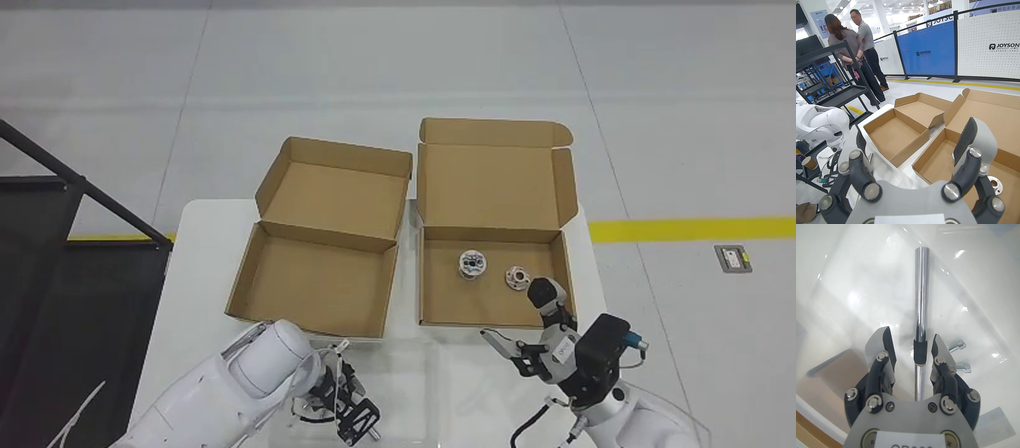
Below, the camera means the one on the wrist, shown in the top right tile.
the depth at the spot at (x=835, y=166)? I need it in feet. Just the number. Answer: 1.1
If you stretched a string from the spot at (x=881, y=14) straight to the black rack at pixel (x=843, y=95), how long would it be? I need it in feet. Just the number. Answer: 12.4
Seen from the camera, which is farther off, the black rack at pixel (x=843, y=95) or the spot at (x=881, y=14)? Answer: spot at (x=881, y=14)
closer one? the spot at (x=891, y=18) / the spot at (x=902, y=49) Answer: spot at (x=902, y=49)
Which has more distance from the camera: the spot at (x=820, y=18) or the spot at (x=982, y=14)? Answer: spot at (x=820, y=18)
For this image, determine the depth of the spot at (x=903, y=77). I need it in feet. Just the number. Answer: 10.3
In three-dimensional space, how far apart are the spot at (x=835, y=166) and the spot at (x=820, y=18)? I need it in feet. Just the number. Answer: 12.3
